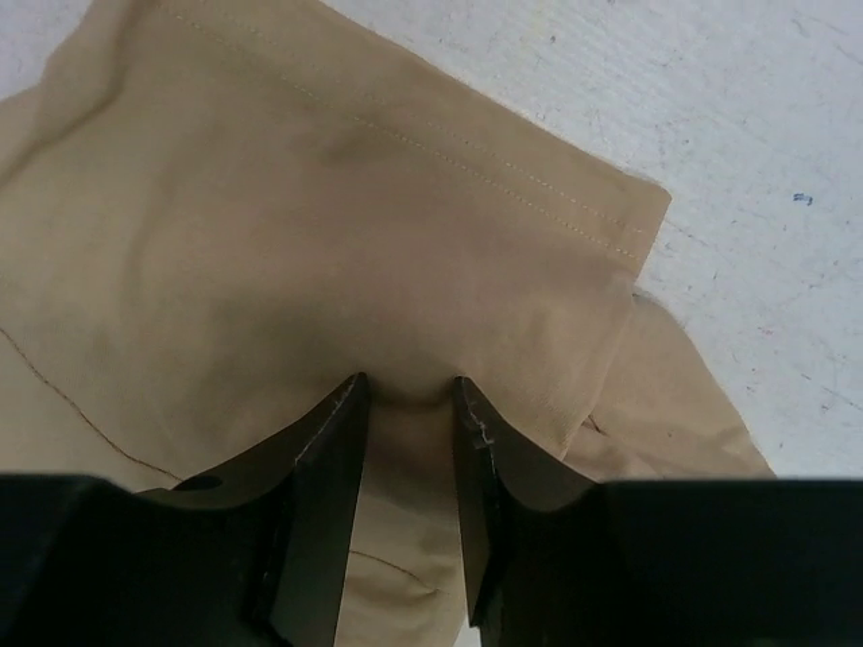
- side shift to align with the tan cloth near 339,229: 21mm left
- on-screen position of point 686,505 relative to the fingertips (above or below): below
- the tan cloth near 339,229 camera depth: 157mm
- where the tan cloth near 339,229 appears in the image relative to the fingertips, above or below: above
